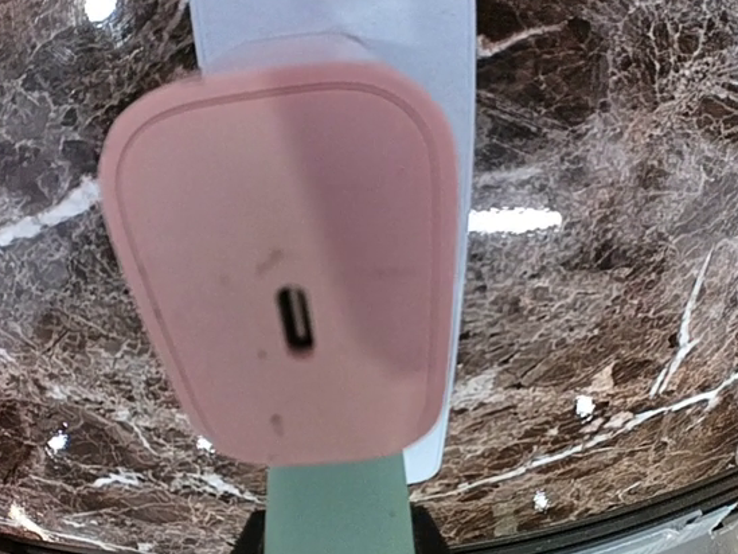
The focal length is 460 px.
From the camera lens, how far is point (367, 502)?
76 millimetres

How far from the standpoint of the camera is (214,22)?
2.33 inches

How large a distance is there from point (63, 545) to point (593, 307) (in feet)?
0.997

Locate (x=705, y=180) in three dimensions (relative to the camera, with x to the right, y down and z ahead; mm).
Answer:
(104, -30, 115)

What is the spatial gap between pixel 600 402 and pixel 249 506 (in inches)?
6.01

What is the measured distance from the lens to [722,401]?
18.4 centimetres

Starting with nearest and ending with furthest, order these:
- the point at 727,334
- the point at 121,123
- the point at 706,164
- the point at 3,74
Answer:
the point at 121,123 → the point at 3,74 → the point at 706,164 → the point at 727,334

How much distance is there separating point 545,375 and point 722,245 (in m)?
0.080

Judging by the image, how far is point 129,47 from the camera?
81mm

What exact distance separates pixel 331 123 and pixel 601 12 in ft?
0.317

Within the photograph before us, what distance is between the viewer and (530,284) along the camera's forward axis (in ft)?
0.418

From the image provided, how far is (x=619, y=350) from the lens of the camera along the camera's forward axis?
0.489ft

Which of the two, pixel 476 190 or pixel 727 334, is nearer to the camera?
pixel 476 190

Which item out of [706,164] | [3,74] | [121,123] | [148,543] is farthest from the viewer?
[148,543]

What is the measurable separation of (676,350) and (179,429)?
0.191 metres

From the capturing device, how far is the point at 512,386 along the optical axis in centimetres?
15.1

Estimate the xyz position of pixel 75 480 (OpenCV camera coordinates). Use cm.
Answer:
(-12.9, 9.1, 16.3)

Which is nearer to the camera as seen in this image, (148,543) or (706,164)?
(706,164)

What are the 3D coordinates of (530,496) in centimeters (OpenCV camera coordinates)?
(8.1, 10.7, 20.1)

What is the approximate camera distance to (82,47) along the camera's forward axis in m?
0.079

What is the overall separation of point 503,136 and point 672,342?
11.4 centimetres

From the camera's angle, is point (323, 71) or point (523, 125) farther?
point (523, 125)

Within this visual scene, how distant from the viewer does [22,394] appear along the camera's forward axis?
0.132 m
